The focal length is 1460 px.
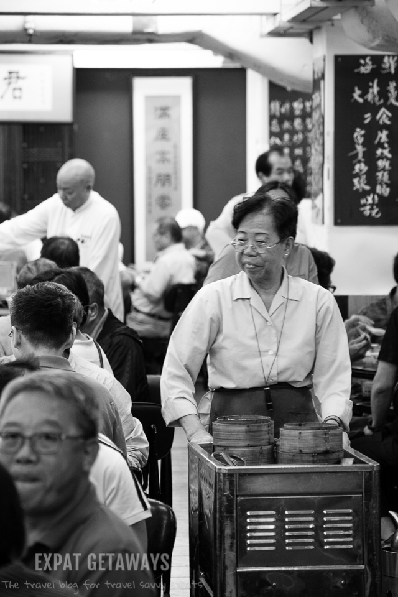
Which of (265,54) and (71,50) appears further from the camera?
(71,50)

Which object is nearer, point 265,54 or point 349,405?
point 349,405

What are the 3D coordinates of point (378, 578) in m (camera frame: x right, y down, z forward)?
(0.51, 0.80, 4.16)

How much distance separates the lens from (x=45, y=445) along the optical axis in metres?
2.42

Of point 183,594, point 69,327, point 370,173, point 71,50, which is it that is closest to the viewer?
point 69,327

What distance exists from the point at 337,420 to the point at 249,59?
751cm

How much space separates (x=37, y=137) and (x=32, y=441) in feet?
52.0

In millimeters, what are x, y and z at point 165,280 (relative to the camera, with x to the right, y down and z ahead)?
(-322, -168, 13831)

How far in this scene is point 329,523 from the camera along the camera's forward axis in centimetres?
413

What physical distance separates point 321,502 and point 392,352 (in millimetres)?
2400

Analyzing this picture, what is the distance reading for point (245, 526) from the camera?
13.4 ft

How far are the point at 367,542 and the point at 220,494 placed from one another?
456 mm

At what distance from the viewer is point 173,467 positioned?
9759mm

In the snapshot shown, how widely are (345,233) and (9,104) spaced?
5.74 meters

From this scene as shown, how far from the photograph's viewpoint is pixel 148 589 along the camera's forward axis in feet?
8.37

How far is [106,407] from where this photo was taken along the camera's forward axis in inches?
162

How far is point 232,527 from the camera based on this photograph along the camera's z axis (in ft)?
13.4

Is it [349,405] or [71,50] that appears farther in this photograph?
[71,50]

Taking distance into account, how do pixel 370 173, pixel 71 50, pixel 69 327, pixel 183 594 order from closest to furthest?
1. pixel 69 327
2. pixel 183 594
3. pixel 370 173
4. pixel 71 50

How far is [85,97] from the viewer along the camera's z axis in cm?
2027

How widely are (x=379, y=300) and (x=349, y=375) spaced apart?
5.13m

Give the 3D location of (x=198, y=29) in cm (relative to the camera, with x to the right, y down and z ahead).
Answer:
(0, -218, 1179)

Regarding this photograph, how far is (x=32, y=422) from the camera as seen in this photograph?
8.05ft
